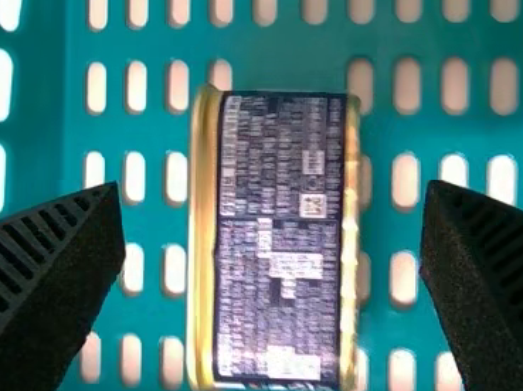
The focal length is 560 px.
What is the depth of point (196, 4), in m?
0.223
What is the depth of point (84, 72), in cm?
22.8
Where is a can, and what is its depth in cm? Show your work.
Position in the image: (272, 244)
Endpoints: (270, 387), (276, 92)
Apparent size = sqrt((276 - 270)**2 + (387 - 92)**2) = 295 px
True size ~ 8.9 cm
Distance from the camera = focal length * true size / apparent size = 560 * 8.9 / 295 = 16.9 cm
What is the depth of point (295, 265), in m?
0.163
